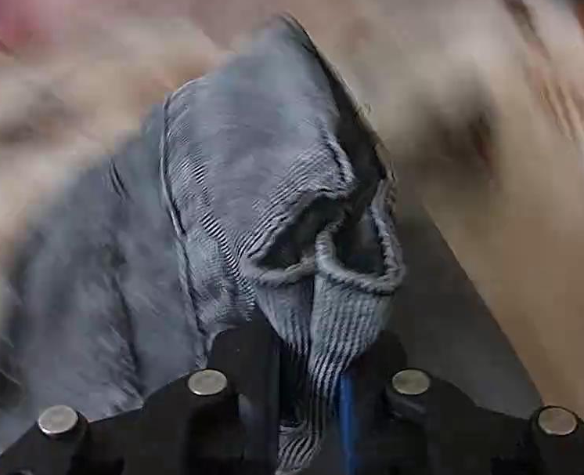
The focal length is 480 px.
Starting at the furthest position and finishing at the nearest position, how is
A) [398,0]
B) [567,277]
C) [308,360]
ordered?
1. [398,0]
2. [567,277]
3. [308,360]

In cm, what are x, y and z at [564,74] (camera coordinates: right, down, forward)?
(24.8, -13.9, 36.8)

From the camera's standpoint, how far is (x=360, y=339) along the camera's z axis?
0.09m

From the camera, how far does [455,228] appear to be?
10.63 inches

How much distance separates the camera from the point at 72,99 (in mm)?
416

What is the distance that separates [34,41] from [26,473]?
0.65 meters

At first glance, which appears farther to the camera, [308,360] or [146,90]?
[146,90]

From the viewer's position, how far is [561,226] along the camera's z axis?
0.848 ft

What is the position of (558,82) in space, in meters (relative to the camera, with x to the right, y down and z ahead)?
(0.234, -0.128, 0.359)

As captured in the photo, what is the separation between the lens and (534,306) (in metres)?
0.23

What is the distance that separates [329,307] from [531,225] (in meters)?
0.22

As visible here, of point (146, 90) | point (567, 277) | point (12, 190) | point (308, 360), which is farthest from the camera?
point (146, 90)

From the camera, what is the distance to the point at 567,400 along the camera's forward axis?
191 millimetres

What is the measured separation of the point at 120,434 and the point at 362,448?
0.04 meters

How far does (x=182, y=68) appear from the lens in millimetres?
434

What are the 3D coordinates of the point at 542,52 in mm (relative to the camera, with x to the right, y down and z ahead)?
(245, -172, 396)

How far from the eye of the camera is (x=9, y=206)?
31.5 cm

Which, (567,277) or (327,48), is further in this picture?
(327,48)

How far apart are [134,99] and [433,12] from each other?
0.33m

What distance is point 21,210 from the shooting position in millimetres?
311

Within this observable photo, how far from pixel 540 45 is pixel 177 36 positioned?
0.39m

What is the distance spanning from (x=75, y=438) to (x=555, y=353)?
21.7 cm

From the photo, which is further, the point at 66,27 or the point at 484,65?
the point at 66,27
